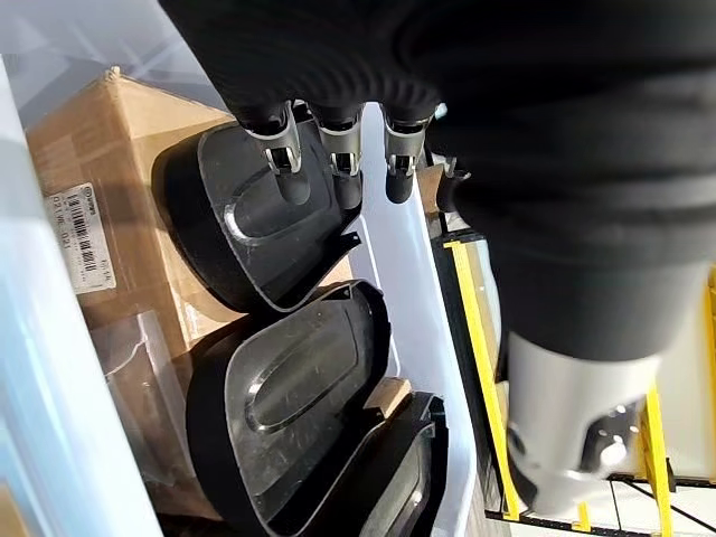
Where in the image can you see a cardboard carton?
(91, 201)

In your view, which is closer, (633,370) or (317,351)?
(633,370)

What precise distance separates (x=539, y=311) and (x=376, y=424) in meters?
0.330

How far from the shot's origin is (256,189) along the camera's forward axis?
0.328m

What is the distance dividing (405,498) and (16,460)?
29.8cm

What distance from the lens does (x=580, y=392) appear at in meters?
0.063

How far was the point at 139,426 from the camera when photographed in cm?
27.7

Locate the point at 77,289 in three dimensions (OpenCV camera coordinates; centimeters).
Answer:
(-23.1, 0.2, 28.2)

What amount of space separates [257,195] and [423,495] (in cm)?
35.6

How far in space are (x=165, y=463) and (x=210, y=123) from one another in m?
0.283

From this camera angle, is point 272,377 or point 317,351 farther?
point 317,351

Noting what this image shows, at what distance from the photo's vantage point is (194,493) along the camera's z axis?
26.5 cm

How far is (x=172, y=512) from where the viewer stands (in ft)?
0.912

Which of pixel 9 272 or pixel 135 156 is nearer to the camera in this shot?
pixel 9 272

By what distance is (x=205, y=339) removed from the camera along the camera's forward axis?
0.264m

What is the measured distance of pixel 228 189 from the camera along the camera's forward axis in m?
0.299

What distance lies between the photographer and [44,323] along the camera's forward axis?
4.95 inches

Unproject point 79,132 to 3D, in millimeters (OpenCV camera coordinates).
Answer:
(-211, -114, 259)
